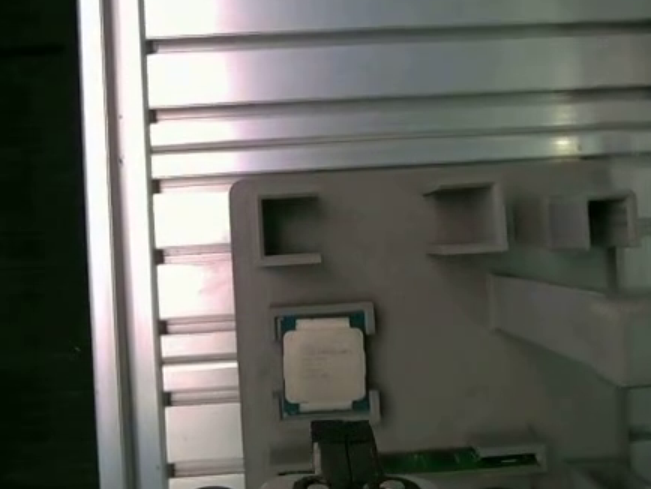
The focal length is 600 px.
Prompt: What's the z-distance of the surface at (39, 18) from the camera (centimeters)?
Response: 112.3 cm

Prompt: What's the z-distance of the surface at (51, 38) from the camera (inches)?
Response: 44.3 in

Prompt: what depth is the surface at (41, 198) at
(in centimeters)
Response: 113.6 cm

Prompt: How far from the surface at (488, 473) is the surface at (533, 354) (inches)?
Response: 2.8 in

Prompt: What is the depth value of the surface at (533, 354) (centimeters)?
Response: 34.3 cm

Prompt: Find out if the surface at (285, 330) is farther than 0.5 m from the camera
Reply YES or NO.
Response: NO

